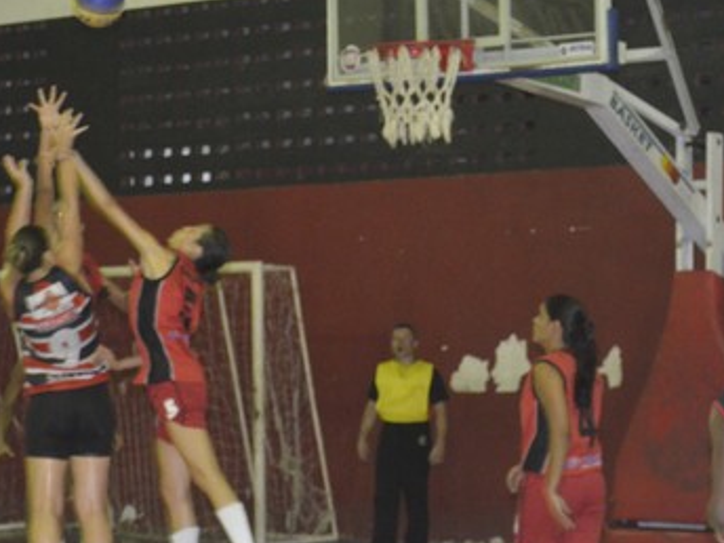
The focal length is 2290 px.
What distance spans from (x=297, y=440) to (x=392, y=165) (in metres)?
2.78

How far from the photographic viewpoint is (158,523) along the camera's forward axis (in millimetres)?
22148

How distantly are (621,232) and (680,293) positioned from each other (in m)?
3.18

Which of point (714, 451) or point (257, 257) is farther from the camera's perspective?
point (257, 257)

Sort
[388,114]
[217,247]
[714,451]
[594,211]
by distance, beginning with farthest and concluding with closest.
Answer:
[594,211], [388,114], [217,247], [714,451]

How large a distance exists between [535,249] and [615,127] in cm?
434

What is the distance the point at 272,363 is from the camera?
21.8 meters

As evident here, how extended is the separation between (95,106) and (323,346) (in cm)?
386

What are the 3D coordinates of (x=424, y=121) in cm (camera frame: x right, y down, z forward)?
(44, -106, 1615)

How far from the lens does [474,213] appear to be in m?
20.9

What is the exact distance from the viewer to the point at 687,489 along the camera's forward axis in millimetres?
16438

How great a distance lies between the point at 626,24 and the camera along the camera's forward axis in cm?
1991

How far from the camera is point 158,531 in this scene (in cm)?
2213

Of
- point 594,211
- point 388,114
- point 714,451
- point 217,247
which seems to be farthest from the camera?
point 594,211

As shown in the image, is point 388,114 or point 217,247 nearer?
point 217,247

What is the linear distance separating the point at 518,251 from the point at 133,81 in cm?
502

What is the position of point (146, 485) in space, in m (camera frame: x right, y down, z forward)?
(-2.11, 2.09, 22.30)

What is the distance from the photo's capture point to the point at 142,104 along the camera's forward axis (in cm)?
2339

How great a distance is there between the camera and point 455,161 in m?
21.1

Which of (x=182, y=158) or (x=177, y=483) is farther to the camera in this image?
(x=182, y=158)

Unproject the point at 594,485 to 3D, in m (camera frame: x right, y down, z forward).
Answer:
(1.14, 1.05, 11.22)

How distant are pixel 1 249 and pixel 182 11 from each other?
3.37 m

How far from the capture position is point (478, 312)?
20.8m
